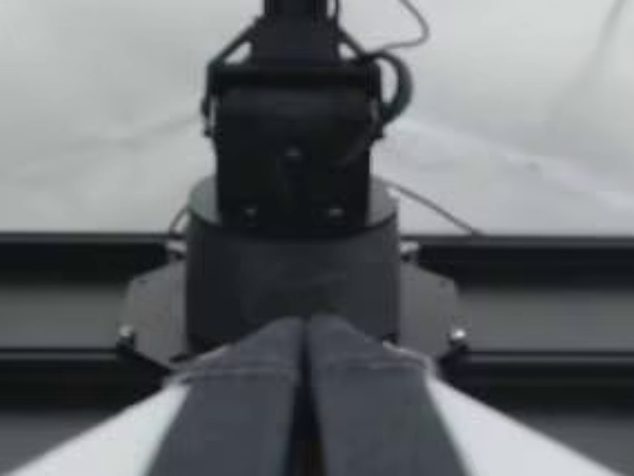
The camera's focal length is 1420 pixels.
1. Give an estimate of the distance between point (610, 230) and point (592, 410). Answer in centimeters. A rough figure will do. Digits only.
31
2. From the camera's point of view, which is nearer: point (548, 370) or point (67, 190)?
point (548, 370)
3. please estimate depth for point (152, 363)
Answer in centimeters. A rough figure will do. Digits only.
77
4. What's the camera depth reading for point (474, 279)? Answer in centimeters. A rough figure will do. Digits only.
94
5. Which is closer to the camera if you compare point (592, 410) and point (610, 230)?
point (592, 410)
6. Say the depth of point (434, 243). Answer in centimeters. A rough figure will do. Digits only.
95
